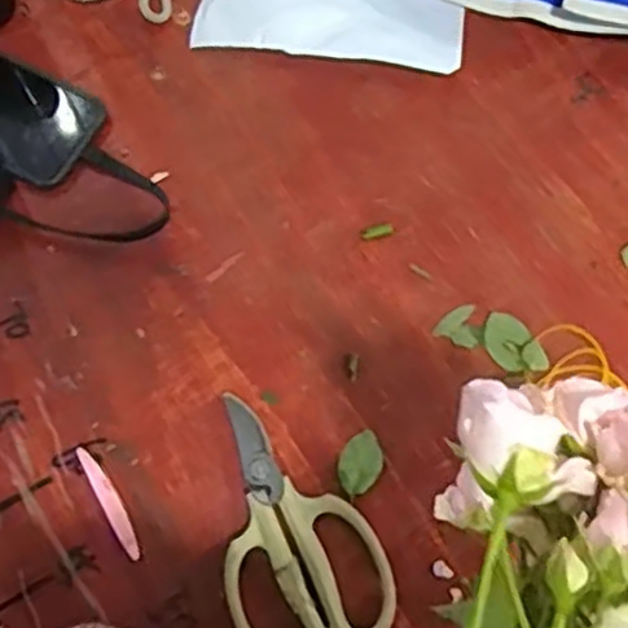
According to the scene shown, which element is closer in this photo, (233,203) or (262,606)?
(262,606)

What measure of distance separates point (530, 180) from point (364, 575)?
0.29 metres

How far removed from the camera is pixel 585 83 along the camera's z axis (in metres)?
0.63

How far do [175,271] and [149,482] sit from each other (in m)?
0.14

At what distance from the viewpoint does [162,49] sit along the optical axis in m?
0.64

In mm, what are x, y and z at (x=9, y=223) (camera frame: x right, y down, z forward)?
(-214, -65, 597)

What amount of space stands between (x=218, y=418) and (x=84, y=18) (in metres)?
0.34

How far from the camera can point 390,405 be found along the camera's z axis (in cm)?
55.3

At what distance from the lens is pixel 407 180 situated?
59.7cm

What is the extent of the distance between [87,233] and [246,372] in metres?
0.15

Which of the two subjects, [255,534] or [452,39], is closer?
[255,534]

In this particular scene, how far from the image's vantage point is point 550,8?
0.63 meters

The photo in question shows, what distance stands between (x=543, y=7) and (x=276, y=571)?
444mm

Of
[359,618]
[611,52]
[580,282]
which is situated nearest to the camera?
[359,618]

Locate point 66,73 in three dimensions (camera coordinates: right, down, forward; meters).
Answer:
(-0.189, -0.184, 0.632)

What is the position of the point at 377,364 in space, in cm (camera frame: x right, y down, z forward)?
(4.1, 3.1, 56.1)

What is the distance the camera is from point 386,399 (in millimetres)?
554

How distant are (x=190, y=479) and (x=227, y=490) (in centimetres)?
2.5

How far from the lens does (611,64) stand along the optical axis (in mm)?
634

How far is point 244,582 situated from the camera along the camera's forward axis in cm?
52.4

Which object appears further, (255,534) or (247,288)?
(247,288)

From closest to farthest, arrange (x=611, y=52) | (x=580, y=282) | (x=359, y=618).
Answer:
(x=359, y=618) → (x=580, y=282) → (x=611, y=52)

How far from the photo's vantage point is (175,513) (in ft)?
1.77
